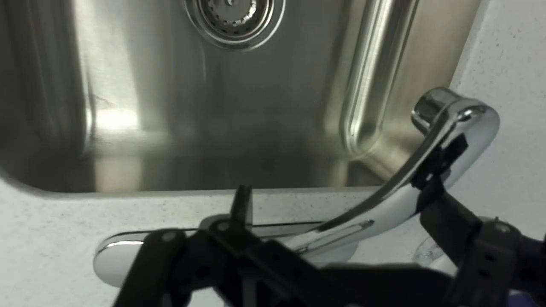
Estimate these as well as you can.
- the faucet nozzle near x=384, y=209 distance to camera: 16.1 cm.
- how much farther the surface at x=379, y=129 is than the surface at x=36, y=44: 11.2 cm.
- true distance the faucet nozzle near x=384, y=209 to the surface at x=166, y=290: 11.5 cm.
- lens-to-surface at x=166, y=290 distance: 8.5 cm.
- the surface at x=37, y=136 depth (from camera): 30.3 cm.
